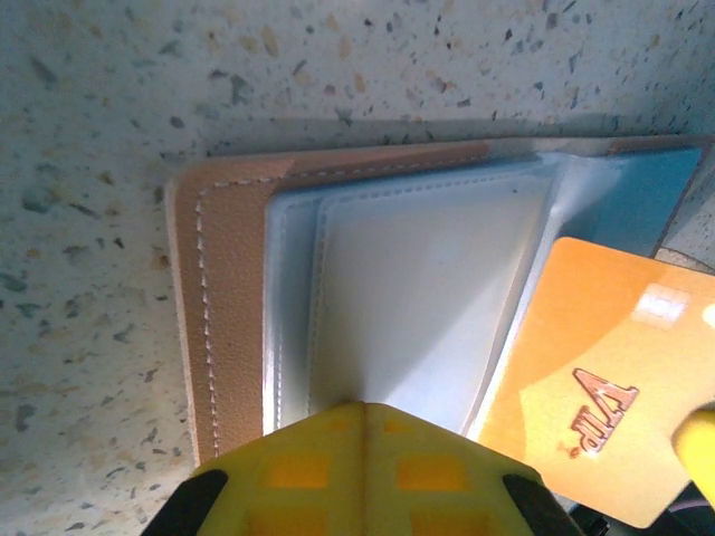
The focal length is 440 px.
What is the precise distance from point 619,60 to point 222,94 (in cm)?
9.2

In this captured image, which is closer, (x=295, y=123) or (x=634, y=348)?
(x=295, y=123)

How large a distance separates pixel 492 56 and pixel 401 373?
0.220 ft

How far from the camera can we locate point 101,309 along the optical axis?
6.2 cm

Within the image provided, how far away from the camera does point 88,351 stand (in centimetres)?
6.4

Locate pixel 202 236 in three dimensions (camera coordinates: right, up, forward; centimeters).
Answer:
(-2.2, 0.4, 6.1)

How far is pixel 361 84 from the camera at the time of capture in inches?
2.64

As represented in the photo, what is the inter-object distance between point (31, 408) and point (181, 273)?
0.03m

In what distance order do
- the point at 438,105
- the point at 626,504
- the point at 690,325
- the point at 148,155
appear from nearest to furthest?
the point at 148,155, the point at 438,105, the point at 690,325, the point at 626,504

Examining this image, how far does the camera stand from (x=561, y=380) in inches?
4.52

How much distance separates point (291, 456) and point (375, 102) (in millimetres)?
59

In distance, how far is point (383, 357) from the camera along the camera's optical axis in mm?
92

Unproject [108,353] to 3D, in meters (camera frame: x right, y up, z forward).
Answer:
(-0.038, -0.013, 0.066)

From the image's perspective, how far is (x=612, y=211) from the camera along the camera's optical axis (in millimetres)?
122

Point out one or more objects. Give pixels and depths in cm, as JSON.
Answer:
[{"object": "orange credit card", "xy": [603, 381], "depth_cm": 11.0}]

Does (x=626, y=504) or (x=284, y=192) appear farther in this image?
(x=626, y=504)

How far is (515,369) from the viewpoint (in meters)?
0.12

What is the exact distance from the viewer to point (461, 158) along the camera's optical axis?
83 mm
